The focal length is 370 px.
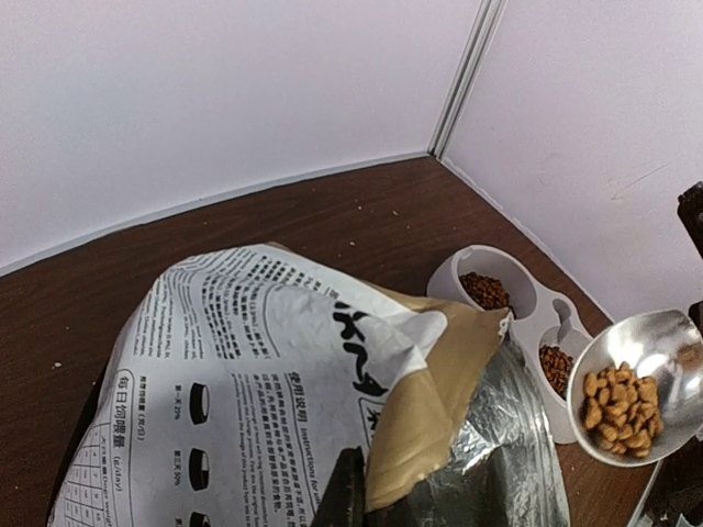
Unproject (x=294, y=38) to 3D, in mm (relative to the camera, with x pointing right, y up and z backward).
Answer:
(-92, 329, -438)

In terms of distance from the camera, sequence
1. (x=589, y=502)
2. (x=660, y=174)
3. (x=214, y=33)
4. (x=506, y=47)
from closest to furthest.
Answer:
(x=589, y=502) → (x=214, y=33) → (x=660, y=174) → (x=506, y=47)

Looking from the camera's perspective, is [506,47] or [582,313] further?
[506,47]

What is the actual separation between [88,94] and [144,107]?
77mm

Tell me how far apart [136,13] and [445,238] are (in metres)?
0.539

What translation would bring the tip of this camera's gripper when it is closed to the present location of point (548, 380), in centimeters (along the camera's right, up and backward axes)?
(23.2, -7.8, -31.3)

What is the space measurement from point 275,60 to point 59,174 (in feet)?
1.077

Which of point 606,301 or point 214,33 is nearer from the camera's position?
point 214,33

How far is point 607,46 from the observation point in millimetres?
442

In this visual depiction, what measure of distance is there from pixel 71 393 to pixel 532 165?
0.803 metres

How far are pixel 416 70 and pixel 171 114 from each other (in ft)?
1.447

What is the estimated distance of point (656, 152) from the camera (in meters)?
0.449

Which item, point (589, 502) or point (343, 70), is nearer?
point (589, 502)

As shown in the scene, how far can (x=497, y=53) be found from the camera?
0.611 m

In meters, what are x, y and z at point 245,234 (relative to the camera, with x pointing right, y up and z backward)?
(-0.159, 0.056, -0.491)

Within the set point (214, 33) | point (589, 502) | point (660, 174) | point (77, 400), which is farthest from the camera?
point (660, 174)

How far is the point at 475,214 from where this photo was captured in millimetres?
651

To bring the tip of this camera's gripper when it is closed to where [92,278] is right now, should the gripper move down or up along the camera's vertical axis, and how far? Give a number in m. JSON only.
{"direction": "up", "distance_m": 0.049}

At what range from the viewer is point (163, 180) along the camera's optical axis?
1.531 feet

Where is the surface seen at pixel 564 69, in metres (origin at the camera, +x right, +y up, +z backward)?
(0.364, 0.368, -0.523)

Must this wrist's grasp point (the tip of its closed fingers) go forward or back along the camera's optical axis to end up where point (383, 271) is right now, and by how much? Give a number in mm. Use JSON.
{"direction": "forward", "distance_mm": 410}

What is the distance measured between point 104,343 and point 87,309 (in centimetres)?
5.8

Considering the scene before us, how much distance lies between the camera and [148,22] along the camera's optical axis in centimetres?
30.6

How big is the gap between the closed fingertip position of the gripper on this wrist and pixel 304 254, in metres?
0.414

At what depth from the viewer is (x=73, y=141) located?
0.339m

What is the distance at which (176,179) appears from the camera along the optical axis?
481 millimetres

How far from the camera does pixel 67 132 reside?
12.85 inches
